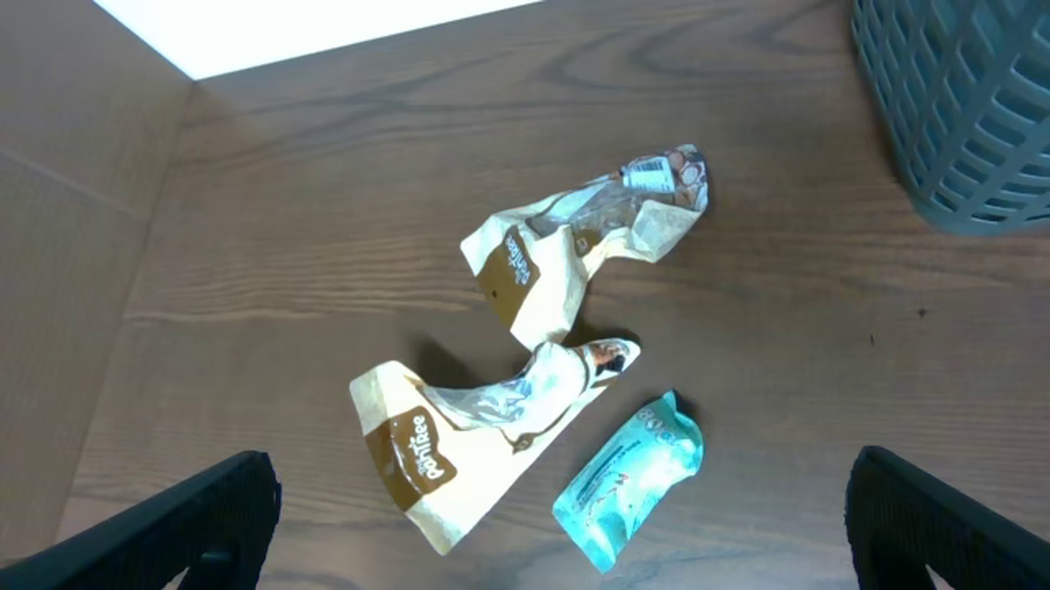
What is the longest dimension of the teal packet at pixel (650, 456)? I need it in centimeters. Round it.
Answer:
approx. 11 cm
